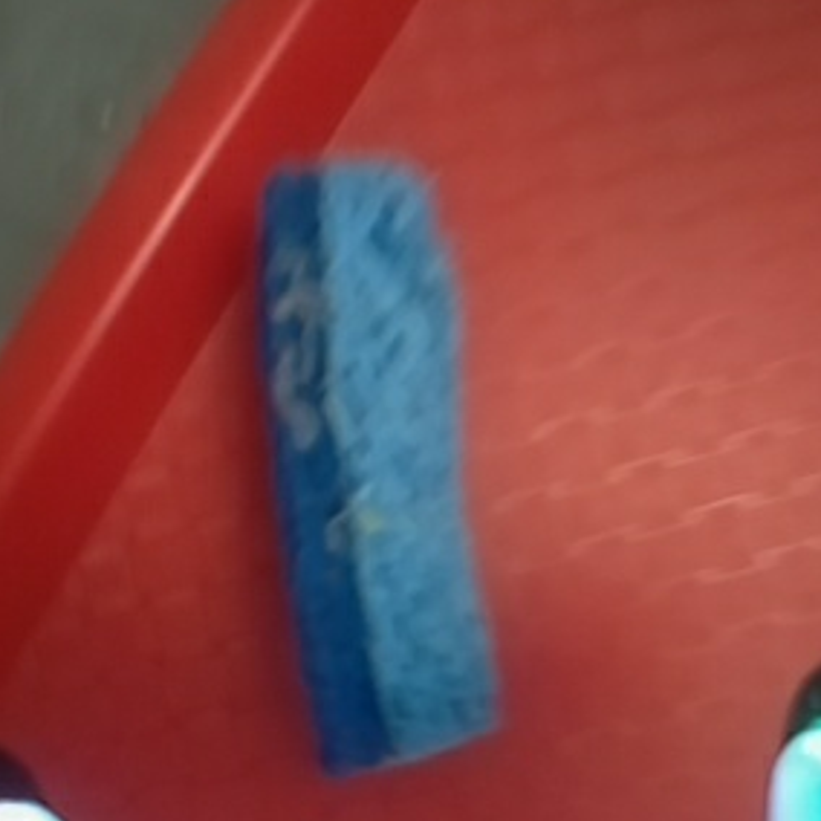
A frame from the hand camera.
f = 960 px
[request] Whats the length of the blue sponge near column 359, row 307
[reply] approx. 6.8cm
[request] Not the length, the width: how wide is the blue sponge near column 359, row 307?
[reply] approx. 2.1cm
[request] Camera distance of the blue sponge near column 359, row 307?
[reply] approx. 10.9cm
